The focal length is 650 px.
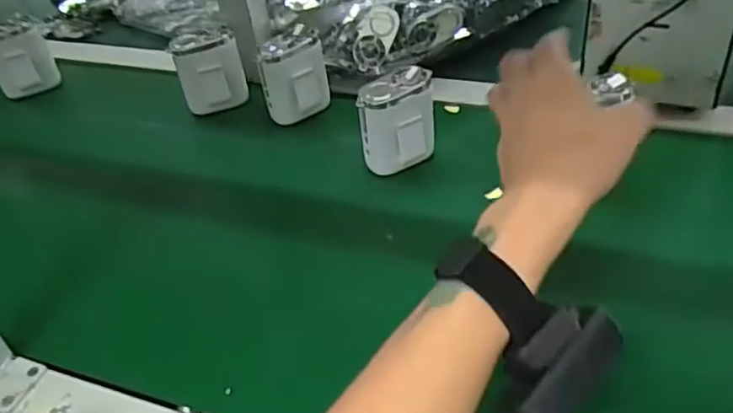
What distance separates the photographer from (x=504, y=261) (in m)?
0.32

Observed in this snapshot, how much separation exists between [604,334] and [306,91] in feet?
1.41

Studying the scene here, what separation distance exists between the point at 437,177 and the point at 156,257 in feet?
0.91

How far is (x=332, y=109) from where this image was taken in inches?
28.20

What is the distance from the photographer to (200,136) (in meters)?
0.71

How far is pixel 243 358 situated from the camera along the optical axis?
26.74 inches

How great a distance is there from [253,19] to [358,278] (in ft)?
1.08

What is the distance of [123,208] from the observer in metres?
0.59

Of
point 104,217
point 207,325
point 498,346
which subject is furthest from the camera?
point 207,325

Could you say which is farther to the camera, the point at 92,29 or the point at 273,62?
the point at 92,29

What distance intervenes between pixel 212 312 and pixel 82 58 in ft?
1.38

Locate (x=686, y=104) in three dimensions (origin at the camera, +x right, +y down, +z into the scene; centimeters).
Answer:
(30.0, -9.5, 61.2)

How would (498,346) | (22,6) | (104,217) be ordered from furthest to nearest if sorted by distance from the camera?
(22,6)
(104,217)
(498,346)

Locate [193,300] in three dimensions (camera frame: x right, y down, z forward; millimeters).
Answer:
(-169, 92, 639)

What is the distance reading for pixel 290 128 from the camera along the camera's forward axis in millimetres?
709

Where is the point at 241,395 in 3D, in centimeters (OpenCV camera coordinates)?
(-12.8, 19.4, 67.1)

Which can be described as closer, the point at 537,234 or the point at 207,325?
the point at 537,234

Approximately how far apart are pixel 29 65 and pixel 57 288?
365 mm

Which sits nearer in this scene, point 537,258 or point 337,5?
point 537,258

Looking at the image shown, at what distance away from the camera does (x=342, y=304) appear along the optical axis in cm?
80.1

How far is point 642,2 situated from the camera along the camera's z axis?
57.4cm

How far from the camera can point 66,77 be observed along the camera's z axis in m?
0.83

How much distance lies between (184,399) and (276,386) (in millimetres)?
122
